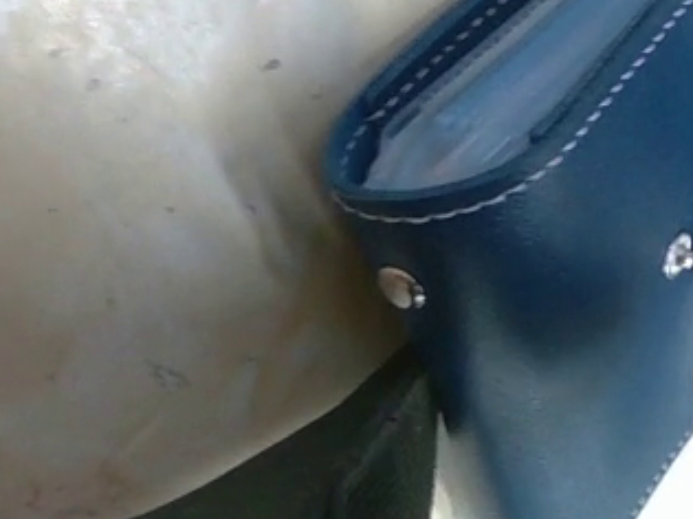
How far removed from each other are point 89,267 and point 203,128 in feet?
0.07

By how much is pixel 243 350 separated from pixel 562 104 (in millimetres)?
52

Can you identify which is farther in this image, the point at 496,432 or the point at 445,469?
the point at 445,469

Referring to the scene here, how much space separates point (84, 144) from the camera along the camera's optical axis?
0.355ft

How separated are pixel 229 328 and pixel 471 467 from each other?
0.150 feet

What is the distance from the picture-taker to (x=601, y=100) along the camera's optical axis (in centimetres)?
11.9

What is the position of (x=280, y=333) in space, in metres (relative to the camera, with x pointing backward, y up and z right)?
(-0.134, -0.010, -0.008)

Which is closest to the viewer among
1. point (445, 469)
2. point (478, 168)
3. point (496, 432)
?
point (478, 168)

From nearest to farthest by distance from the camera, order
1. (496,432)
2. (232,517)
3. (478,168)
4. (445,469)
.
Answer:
(232,517) → (478,168) → (496,432) → (445,469)

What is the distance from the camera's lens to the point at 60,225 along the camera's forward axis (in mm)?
110

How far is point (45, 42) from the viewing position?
0.10 meters

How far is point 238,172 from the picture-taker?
121 millimetres

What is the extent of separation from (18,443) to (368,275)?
4.9cm

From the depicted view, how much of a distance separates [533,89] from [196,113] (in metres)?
0.04

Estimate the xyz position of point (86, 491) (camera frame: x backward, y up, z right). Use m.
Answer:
(-0.124, -0.028, -0.030)

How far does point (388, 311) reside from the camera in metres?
0.15

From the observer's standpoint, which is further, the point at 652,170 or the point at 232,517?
the point at 652,170

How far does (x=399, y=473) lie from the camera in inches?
4.34

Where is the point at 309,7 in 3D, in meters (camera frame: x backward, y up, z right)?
(-0.119, 0.031, -0.004)

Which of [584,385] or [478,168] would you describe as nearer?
[478,168]

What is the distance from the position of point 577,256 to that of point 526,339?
13mm

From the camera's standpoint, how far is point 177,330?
124mm

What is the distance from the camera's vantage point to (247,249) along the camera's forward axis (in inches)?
4.96
